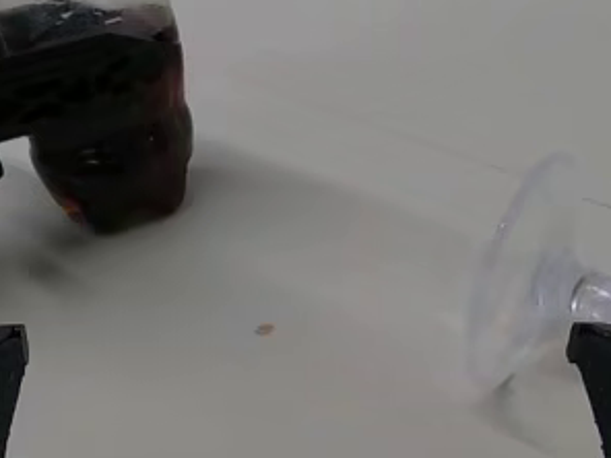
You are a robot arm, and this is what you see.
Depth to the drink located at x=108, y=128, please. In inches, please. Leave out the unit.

11.5

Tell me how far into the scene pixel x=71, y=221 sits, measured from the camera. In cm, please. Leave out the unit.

32.2

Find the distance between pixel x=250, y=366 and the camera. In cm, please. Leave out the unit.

25.2

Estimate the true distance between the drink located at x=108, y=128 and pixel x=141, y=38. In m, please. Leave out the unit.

0.034

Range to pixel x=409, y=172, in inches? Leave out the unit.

13.4

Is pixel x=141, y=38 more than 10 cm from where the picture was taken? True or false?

true

